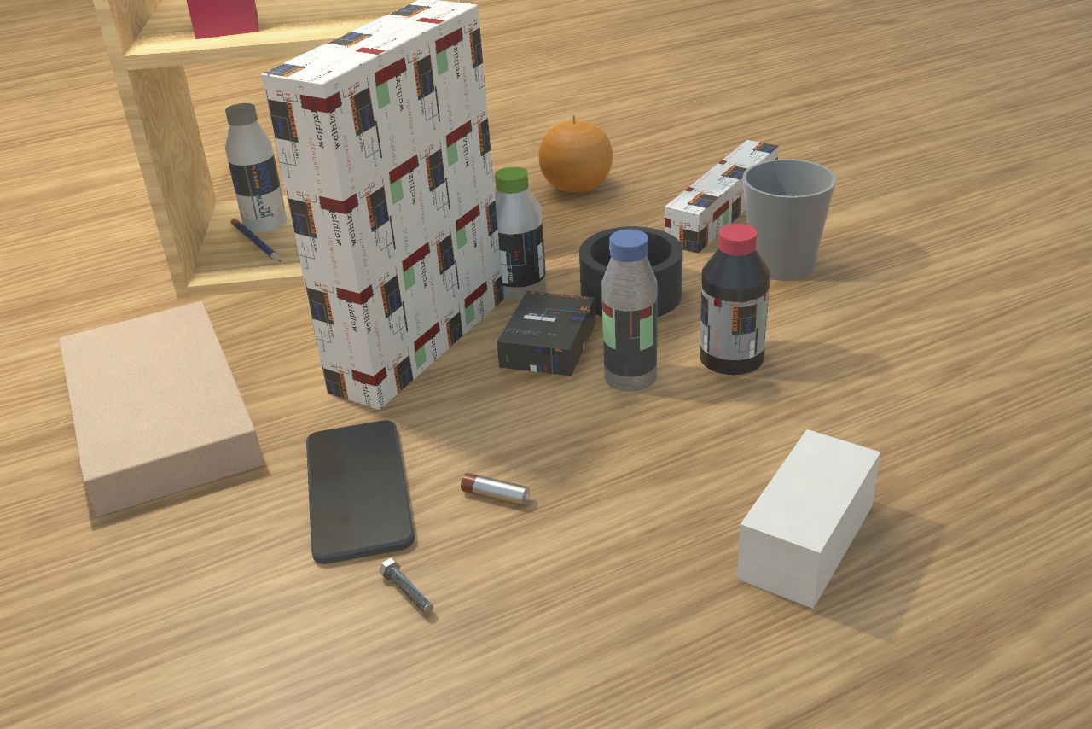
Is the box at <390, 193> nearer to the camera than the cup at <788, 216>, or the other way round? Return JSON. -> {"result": "box"}
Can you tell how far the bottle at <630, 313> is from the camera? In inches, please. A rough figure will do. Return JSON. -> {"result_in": 34}
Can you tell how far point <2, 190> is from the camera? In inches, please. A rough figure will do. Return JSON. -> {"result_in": 52}
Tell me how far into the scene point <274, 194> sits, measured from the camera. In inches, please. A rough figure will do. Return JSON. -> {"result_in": 45}
